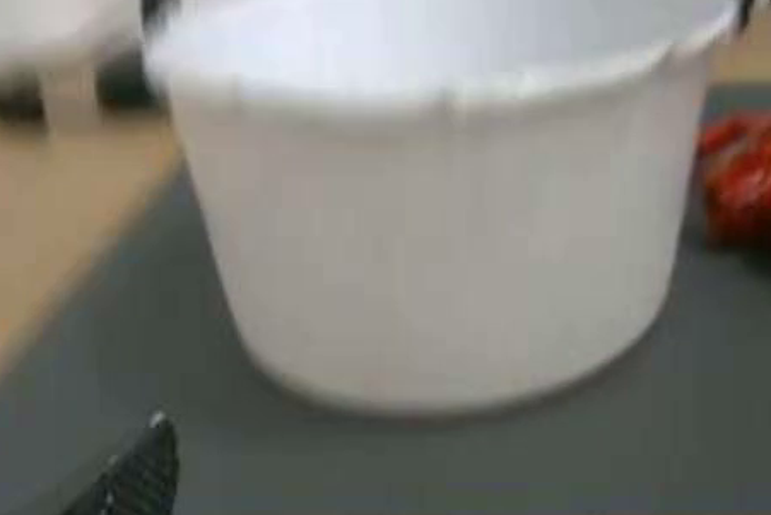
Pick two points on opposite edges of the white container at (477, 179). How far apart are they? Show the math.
True size ≈ 17.3 cm
Edges: (200, 200), (691, 164)
Size in the image = sqrt((691 - 200)^2 + (200 - 164)^2) = 492 px
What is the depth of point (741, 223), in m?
0.363
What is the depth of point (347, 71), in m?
0.436
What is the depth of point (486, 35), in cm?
44.0
